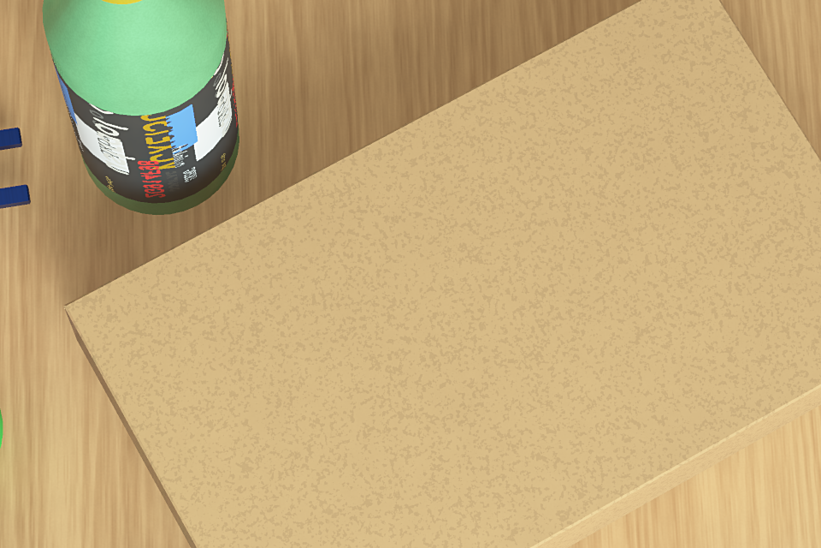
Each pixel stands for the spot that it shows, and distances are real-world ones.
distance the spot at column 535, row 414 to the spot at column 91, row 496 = 16 centimeters
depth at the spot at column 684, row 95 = 95 centimeters
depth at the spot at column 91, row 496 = 96 centimeters
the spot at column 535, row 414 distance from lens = 92 centimeters
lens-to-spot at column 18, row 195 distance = 97 centimeters
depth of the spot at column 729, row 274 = 93 centimeters
